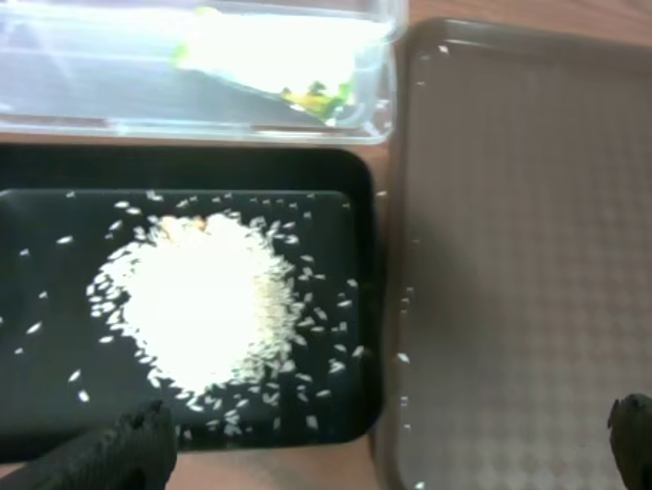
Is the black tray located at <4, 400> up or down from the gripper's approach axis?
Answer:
Down
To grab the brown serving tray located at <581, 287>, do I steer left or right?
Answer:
Right
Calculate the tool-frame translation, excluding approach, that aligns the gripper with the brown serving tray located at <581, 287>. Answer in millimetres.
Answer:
139 millimetres to the right, then 95 millimetres down
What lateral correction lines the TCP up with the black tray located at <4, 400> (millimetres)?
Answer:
221 millimetres to the left
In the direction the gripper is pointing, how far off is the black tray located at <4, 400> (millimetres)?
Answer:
129 millimetres
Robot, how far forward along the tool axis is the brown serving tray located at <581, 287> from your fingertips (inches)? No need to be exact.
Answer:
9 inches
